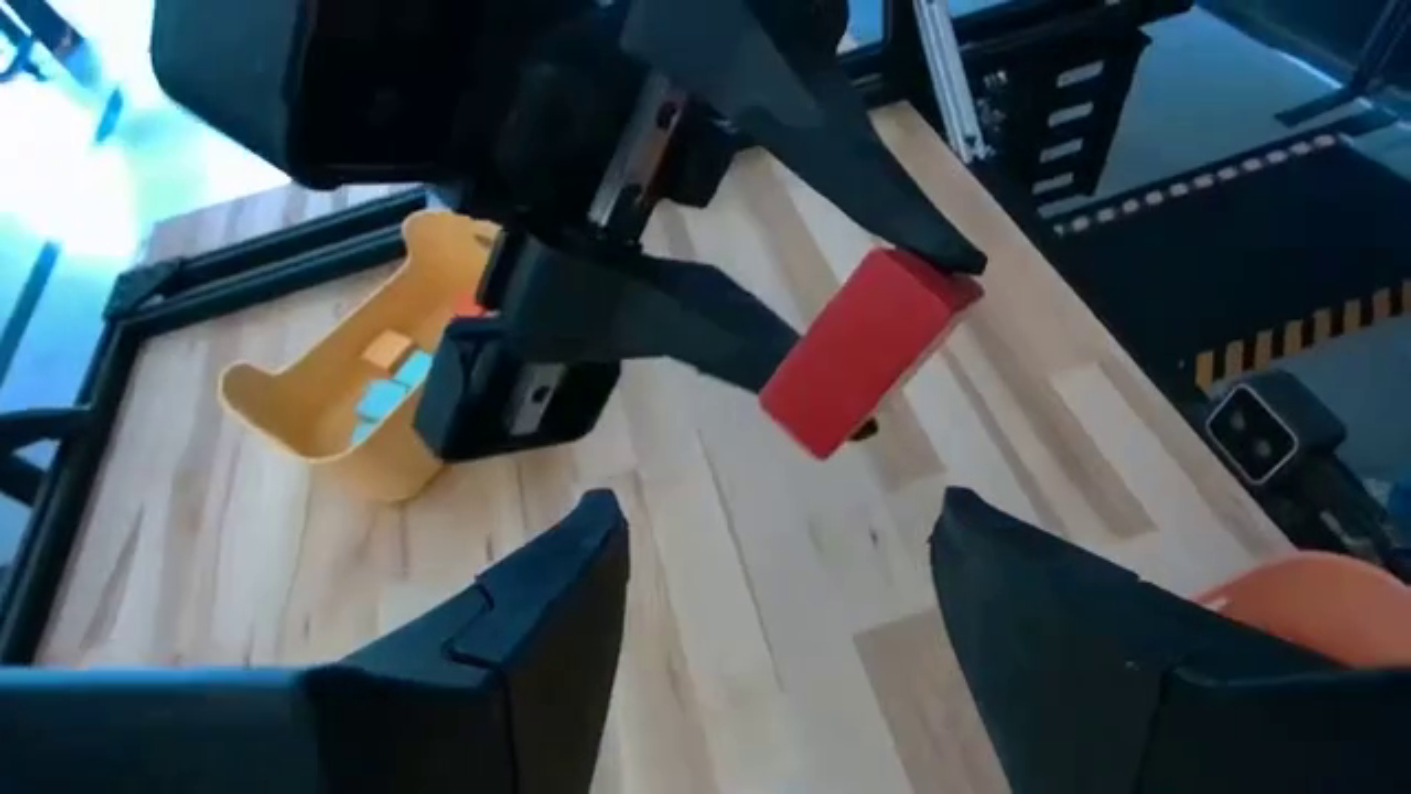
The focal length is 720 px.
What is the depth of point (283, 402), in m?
0.49
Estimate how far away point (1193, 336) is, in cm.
142.4
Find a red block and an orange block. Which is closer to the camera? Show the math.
Red block: at (894, 309), depth ≈ 10.6 cm
Orange block: at (389, 349), depth ≈ 52.3 cm
Compare the depths: 10.6 < 52.3
Answer: red block
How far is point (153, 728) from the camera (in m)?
0.04
